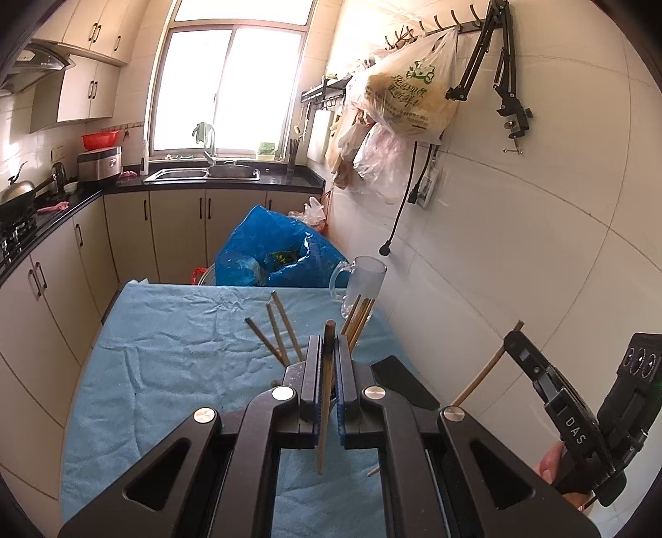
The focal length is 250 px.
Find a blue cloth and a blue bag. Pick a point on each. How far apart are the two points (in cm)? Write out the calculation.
Blue cloth: at (173, 350), depth ~ 42.5 cm
Blue bag: at (272, 249), depth ~ 91.4 cm
Gap across the image ~ 26.8 cm
Depth gap = 91.4 - 42.5 = 48.9 cm
Distance = sqrt(gap across the image**2 + depth gap**2) = sqrt(26.8**2 + 48.9**2) = 55.8 cm
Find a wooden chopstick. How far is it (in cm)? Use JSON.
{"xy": [293, 339], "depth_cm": 35.3}
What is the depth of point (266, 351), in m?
0.490
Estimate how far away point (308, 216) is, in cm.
131.7
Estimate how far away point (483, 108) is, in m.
0.408
